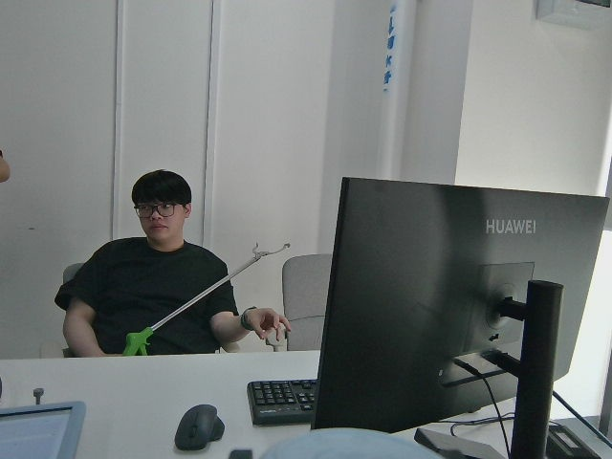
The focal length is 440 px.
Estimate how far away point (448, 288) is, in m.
0.548
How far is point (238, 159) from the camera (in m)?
2.234
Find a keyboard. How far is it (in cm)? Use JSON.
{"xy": [277, 402], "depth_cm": 82.8}
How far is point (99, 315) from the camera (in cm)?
140.9
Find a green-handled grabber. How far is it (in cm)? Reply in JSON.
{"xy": [137, 343], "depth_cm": 125.6}
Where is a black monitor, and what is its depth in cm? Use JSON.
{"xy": [427, 260], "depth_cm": 52.4}
